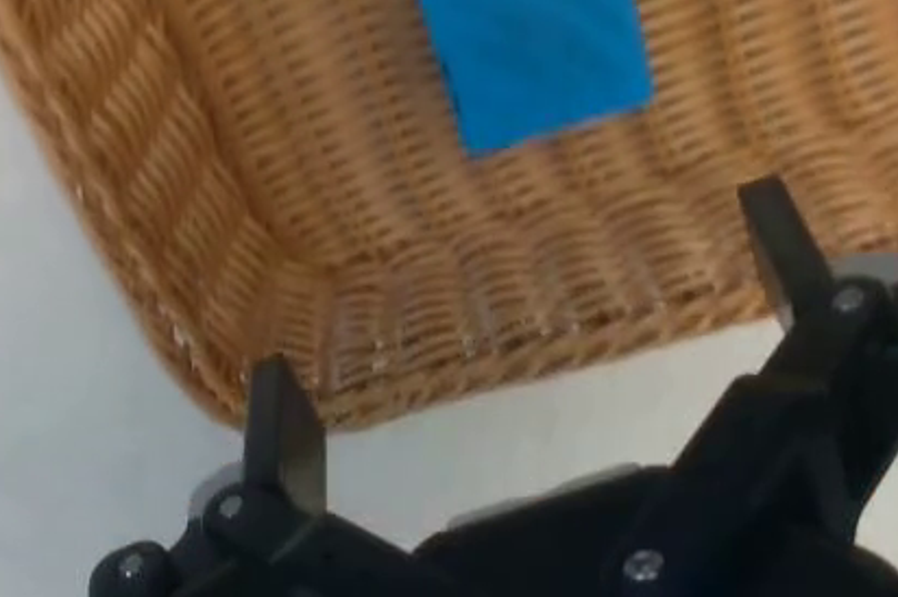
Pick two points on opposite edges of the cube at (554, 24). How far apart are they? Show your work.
Physical size ≈ 4.8 cm
Endpoints: (432, 51), (635, 8)
Size in pixels = √((635 - 432)² + (51 - 8)²) = 208 px
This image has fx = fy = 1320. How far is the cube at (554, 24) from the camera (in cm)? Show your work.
Distance = focal length · physical size / size in pixels = 1320 · 4.8 / 208 = 30.5 cm
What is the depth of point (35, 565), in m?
0.55
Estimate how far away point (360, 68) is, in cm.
38.6
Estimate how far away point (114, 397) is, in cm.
48.9
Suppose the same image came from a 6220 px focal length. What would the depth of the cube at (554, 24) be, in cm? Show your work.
Distance = focal length · physical size / size in pixels = 6220 · 4.8 / 208 = 143.5 cm
